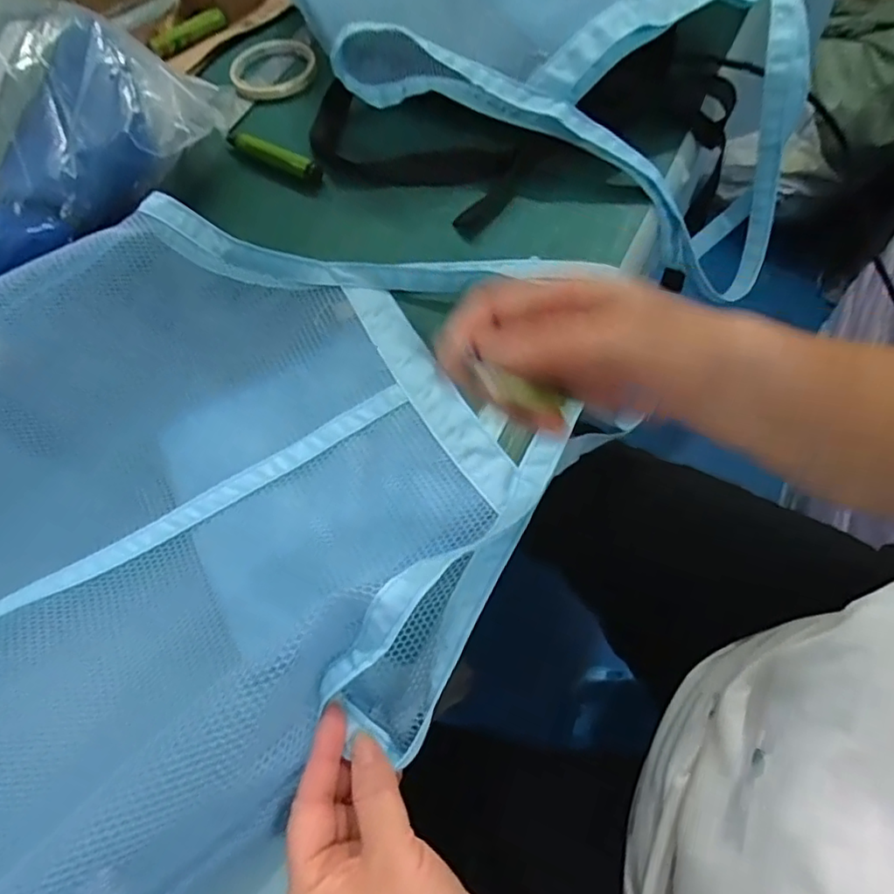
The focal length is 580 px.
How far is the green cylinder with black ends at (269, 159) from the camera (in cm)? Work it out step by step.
Edges: (228, 137), (321, 176)
Real span ≈ 9.5 cm
Apparent span = √((321 − 228)² + (176 − 137)²) = 101 px
Distance from the camera = focal length × real span / apparent span = 580 × 9.5 / 101 = 54.6 cm
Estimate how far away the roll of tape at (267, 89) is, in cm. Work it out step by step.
Edges: (229, 71), (316, 71)
Real span ≈ 9.1 cm
Apparent span = 316 − 229 = 87 px
Distance from the camera = focal length × real span / apparent span = 580 × 9.1 / 87 = 60.7 cm
